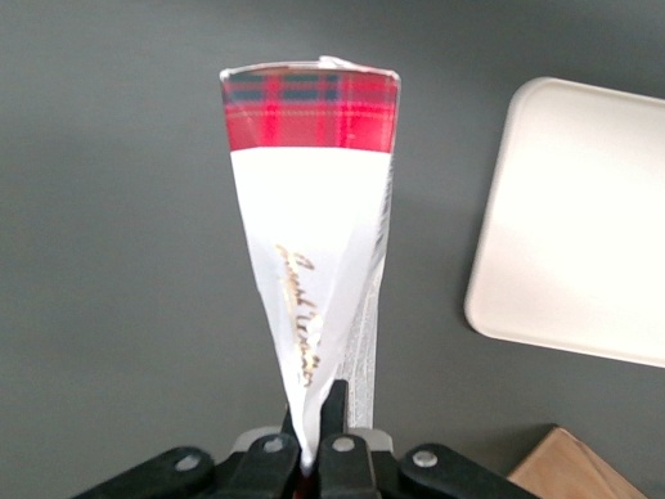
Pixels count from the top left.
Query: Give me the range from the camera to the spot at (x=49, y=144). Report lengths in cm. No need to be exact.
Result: 51 cm.
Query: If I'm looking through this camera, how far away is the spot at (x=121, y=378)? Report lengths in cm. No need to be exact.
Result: 56 cm.
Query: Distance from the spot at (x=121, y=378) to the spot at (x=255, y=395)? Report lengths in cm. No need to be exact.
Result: 15 cm.
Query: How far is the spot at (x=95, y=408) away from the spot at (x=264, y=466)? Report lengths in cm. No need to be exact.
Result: 54 cm.
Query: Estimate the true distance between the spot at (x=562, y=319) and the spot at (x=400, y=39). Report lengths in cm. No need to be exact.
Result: 33 cm.
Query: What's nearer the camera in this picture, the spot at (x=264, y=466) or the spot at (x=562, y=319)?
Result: The spot at (x=264, y=466).
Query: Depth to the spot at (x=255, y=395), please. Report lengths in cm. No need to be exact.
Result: 56 cm.
